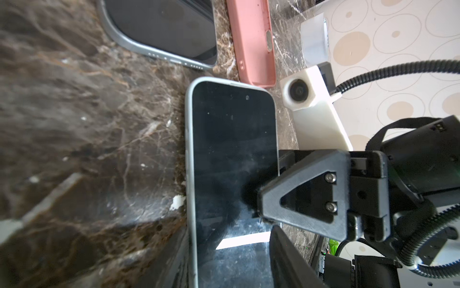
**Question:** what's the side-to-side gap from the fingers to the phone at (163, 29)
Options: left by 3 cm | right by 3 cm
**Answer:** left by 3 cm

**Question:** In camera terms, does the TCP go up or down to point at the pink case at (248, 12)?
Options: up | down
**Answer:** up

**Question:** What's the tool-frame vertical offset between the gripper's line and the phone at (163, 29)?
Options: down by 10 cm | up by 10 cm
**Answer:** up by 10 cm

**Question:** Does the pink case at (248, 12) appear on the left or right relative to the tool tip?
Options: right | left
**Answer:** right

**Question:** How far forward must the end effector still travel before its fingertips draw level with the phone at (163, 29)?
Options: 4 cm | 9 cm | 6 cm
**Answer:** 4 cm

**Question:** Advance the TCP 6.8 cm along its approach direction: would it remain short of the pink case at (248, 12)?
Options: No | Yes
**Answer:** Yes

